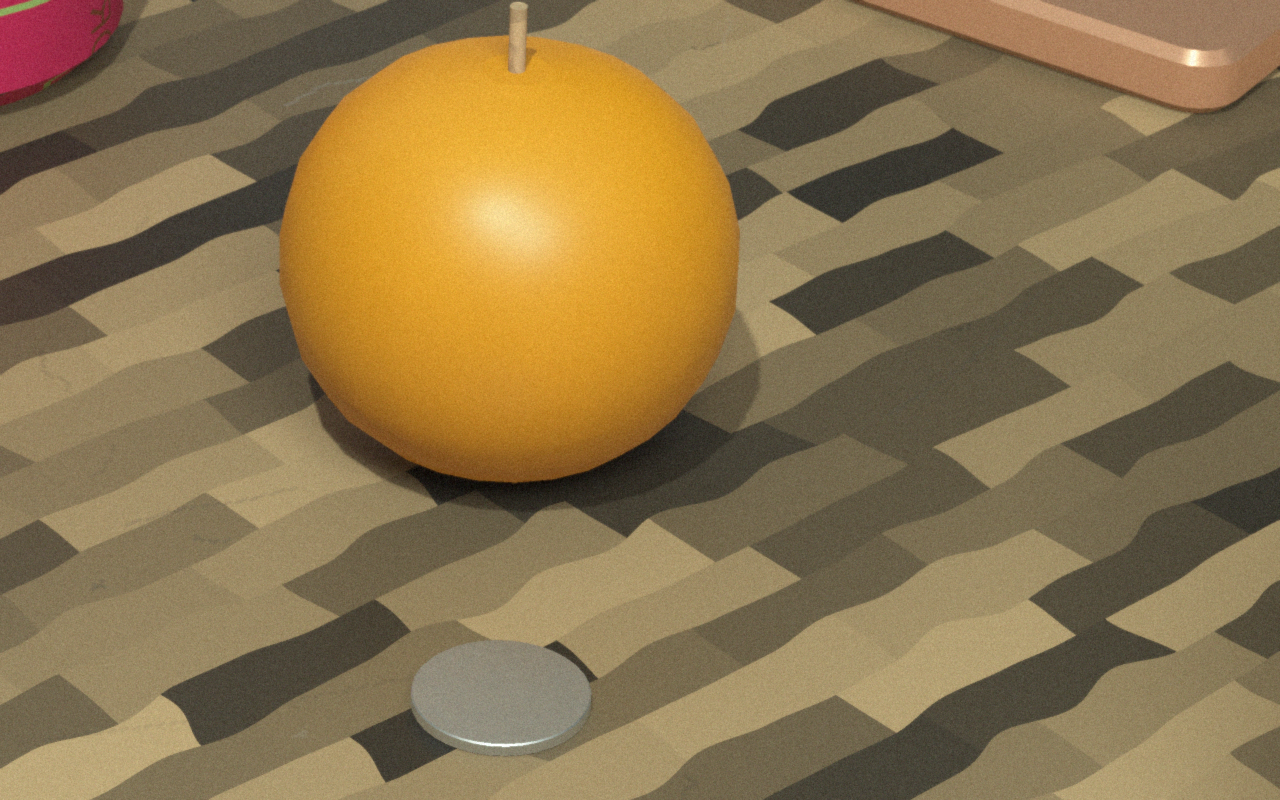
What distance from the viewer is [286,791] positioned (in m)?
0.606

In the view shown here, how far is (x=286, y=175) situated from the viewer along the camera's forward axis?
74.7cm

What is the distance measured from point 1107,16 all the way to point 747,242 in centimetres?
8.9

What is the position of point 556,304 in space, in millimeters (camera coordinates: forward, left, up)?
(635, 12, 13)

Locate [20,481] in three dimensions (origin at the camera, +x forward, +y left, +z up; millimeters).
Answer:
(666, 91, -12)

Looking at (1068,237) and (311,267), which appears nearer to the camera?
(311,267)

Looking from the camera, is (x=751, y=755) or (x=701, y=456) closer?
(x=751, y=755)

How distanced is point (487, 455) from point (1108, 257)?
0.440 ft

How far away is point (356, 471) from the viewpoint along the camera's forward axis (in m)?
0.673

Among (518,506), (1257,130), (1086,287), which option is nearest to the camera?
(518,506)

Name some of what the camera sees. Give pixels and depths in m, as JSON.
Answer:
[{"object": "coin", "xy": [500, 698], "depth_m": 0.623}]

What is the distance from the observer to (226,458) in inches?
26.54

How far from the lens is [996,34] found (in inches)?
31.20

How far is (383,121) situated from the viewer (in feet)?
2.118

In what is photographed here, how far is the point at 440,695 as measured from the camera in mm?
623

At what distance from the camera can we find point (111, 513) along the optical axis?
660 millimetres

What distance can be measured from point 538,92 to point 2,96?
14.4 centimetres

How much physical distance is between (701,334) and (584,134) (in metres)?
0.034
